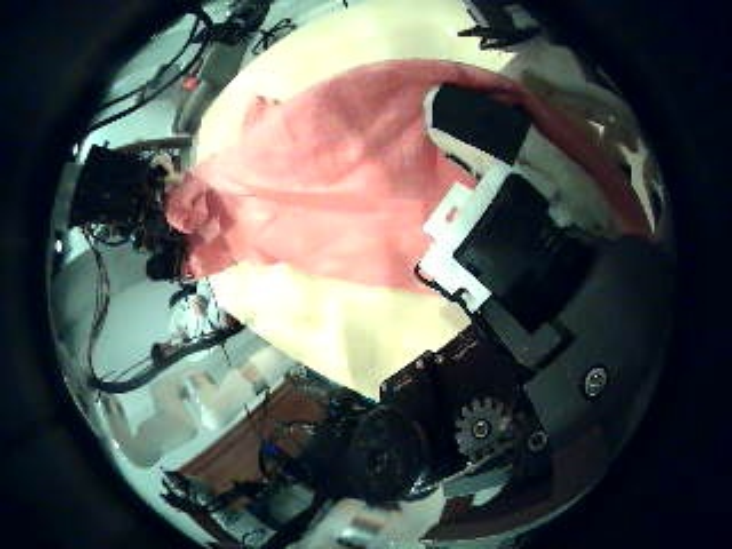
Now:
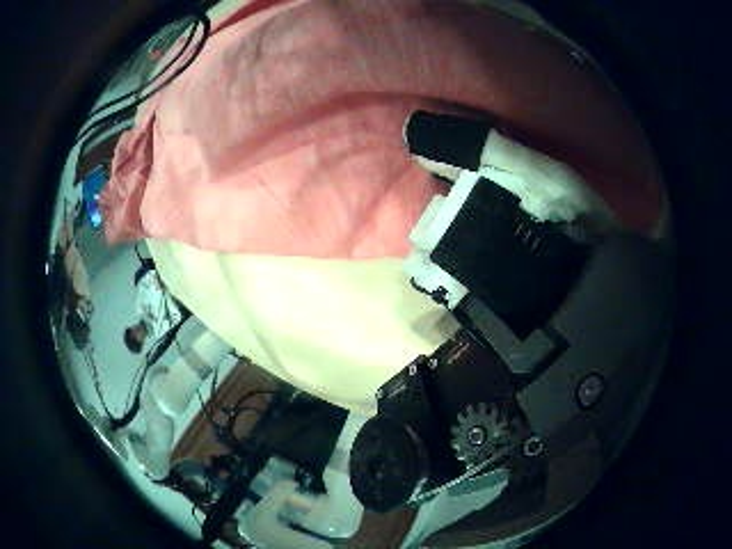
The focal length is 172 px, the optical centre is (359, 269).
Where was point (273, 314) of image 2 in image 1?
[395, 299]
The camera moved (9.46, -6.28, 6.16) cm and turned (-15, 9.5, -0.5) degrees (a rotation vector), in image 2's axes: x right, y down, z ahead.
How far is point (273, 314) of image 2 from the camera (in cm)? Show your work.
In image 1: (395, 299)
Lens distortion: too large to triangulate
Depth ≈ 15.6 cm
